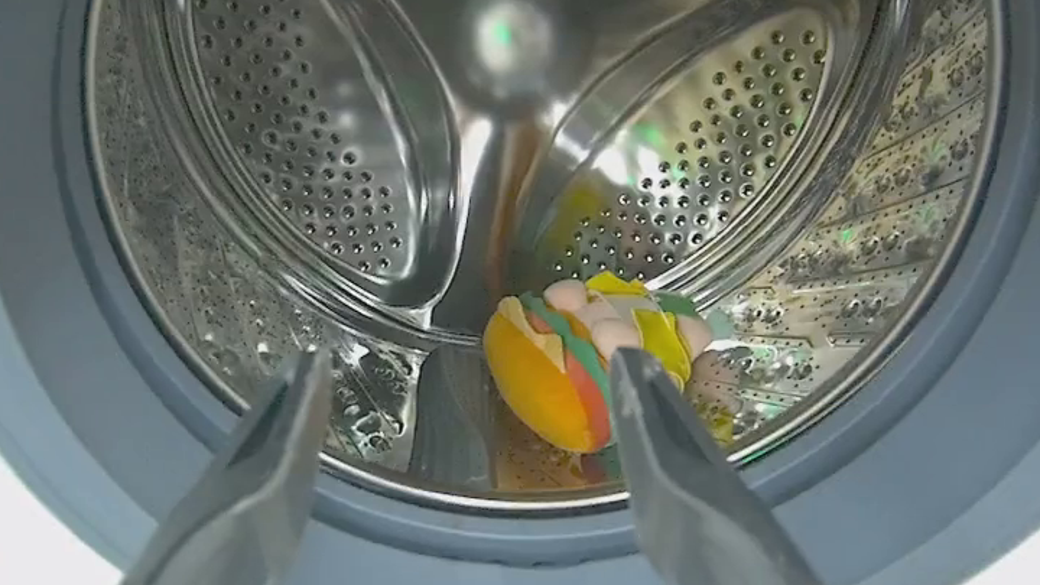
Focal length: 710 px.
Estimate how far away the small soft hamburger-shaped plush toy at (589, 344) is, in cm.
54.6
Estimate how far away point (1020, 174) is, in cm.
20.0
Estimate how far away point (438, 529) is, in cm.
31.6
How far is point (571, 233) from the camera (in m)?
0.60
